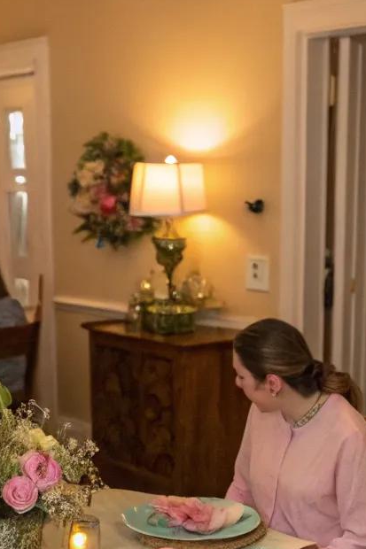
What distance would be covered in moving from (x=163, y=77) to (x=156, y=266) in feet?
2.79

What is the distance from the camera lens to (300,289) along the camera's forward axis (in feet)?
13.9

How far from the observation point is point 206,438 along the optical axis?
4.27m

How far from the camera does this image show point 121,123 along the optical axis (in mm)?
5008

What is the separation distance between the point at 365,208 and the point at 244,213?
1.64ft

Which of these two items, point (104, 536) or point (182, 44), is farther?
point (182, 44)

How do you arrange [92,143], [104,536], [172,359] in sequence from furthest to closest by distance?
[92,143] > [172,359] > [104,536]

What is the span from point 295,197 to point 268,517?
2.01 m

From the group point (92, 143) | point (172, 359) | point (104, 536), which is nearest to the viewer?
point (104, 536)

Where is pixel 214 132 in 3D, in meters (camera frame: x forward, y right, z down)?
(4.57, 0.13, -0.61)

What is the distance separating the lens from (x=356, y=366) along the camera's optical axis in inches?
178

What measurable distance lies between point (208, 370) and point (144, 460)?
507 millimetres

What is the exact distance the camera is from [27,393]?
4742 millimetres

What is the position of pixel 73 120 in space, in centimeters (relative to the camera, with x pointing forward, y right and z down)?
(529, -56, -77)

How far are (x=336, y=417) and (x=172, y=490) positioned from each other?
204 centimetres

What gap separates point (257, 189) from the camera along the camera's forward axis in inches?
173

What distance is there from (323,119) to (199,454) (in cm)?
144

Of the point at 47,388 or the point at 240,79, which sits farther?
the point at 47,388

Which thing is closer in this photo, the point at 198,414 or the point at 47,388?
the point at 198,414

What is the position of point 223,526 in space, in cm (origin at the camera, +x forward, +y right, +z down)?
(220, 9, 54)

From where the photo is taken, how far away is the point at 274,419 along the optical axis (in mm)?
2490

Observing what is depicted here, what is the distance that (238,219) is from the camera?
14.7 ft

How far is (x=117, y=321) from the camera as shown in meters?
4.91
